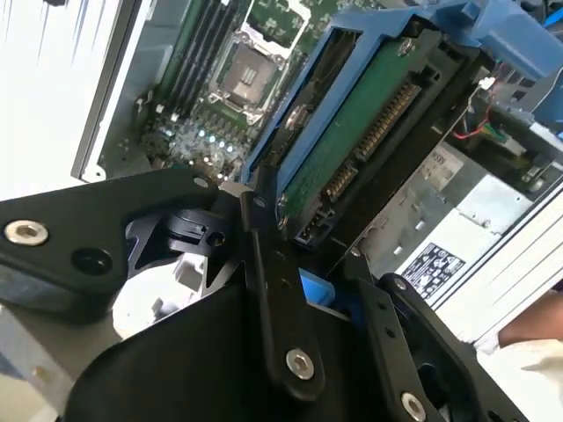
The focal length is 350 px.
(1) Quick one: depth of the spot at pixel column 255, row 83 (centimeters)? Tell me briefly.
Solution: 43.0 centimetres or so.
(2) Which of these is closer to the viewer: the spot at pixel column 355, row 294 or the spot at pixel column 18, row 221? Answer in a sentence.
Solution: The spot at pixel column 18, row 221 is the nearer one.
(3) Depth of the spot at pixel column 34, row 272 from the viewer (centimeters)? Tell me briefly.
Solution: 5.6 centimetres or so.
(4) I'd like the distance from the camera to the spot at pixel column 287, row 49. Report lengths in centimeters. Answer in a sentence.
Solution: It's about 41.1 centimetres away.
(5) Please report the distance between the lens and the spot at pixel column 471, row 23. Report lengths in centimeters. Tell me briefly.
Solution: 8.7 centimetres, roughly.
